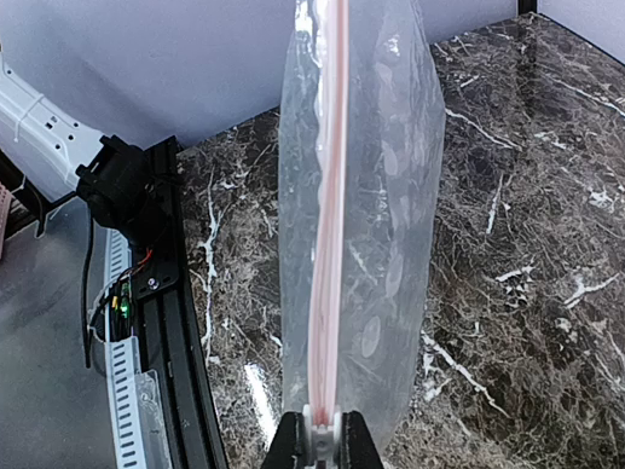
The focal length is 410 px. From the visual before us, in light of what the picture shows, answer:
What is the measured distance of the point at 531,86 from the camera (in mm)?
507

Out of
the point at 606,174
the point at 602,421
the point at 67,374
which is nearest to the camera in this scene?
the point at 602,421

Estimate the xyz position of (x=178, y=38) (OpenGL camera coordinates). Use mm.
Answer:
(-203, 293, -552)

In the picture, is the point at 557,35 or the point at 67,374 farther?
the point at 557,35

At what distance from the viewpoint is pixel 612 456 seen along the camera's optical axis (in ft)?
0.792

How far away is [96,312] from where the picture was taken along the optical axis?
1.566 feet

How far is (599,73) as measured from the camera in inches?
19.07

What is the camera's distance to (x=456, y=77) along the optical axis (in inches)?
21.95

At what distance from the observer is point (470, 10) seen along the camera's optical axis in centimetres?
64.9

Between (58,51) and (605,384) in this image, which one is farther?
(58,51)

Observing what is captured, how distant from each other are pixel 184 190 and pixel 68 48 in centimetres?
28.8

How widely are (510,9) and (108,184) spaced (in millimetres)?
766

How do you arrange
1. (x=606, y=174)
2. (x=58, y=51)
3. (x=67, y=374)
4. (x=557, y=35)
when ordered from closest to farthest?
(x=606, y=174) < (x=67, y=374) < (x=58, y=51) < (x=557, y=35)

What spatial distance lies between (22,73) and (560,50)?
0.850 m

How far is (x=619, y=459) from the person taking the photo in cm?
23.7

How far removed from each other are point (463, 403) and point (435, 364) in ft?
0.143

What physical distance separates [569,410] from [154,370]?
0.406 metres

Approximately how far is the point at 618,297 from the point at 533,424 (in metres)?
0.147

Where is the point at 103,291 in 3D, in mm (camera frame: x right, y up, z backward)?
(-278, -78, -501)

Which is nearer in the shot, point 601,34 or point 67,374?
point 67,374

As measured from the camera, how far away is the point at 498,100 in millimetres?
507

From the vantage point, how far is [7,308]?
54.3 centimetres

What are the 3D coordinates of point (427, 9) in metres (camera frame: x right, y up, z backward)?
(0.199, 0.391, -0.628)
